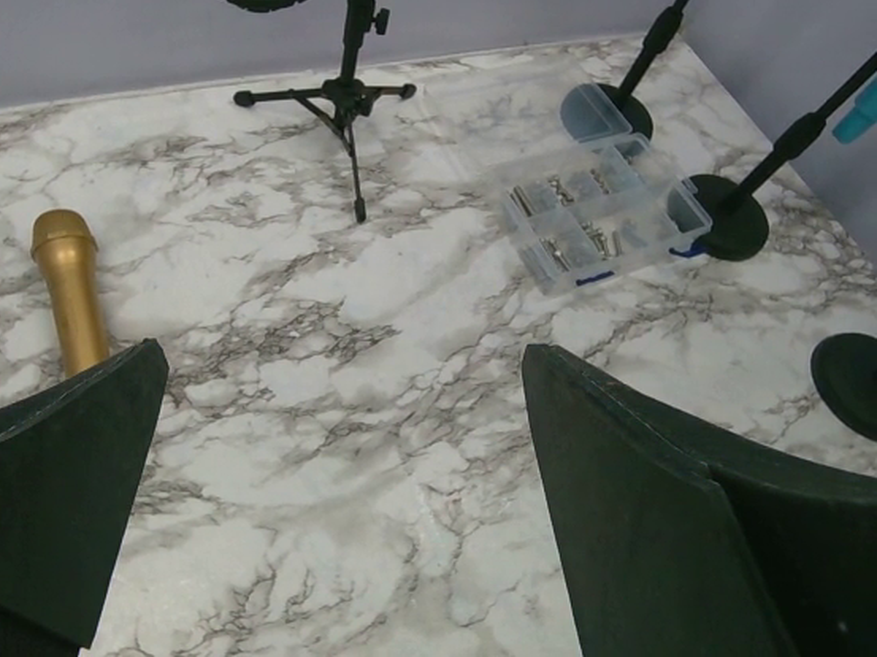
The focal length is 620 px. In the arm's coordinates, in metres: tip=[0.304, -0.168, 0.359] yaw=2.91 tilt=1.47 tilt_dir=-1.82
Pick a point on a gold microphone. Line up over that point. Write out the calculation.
Gold microphone: pixel (64, 248)
Going straight down, the gripper lands at: (280, 580)
Gap right in the picture: about -0.190 m
Gap up in the picture: about 0.227 m
Picture right, in the arm's axes = (cos(yaw), sin(yaw)) = (cos(2.91), sin(2.91)) = (-0.973, 0.230)
Picture up, in the arm's axes = (-sin(yaw), cos(yaw)) = (-0.230, -0.973)
Move = gap right * picture right + gap up * picture up = -0.190 * (-0.973, 0.230) + 0.227 * (-0.230, -0.973) = (0.133, -0.265) m
New position = tip + move = (0.304, -0.168) + (0.133, -0.265) = (0.437, -0.433) m
Length of the move = sqrt(0.133^2 + (-0.265)^2) = 0.297 m
Lined up to begin with (within 0.02 m)? 0.297 >= 0.02, so no
